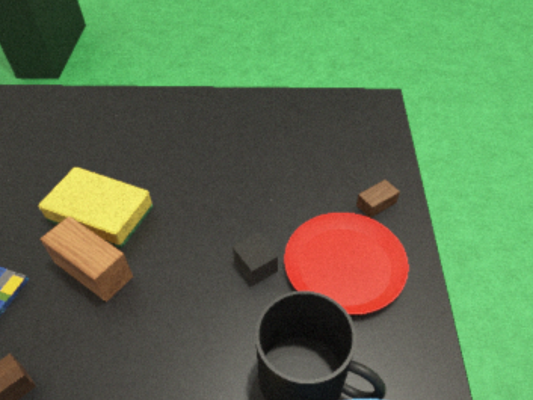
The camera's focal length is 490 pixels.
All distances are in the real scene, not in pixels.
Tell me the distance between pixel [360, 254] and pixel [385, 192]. Approx. 93mm
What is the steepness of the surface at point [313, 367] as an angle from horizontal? Approx. 0°
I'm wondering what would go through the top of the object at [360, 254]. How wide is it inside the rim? Approx. 140mm
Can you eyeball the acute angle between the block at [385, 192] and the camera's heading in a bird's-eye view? Approx. 57°
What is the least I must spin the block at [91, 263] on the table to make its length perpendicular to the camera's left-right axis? Approx. 53°
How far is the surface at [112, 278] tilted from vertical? Approx. 0°
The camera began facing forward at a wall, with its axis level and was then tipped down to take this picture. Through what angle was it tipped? Approx. 48°
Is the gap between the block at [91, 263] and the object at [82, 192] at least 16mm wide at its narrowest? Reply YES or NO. NO
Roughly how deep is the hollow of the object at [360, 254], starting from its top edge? Approx. 11mm
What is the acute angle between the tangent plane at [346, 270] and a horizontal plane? Approx. 0°
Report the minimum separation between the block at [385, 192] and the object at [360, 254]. Approx. 11mm
